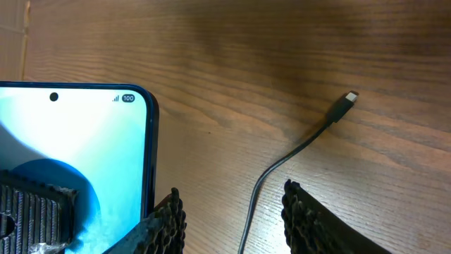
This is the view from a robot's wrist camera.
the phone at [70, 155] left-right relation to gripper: left
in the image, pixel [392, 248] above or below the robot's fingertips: below
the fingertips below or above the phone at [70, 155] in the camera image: below
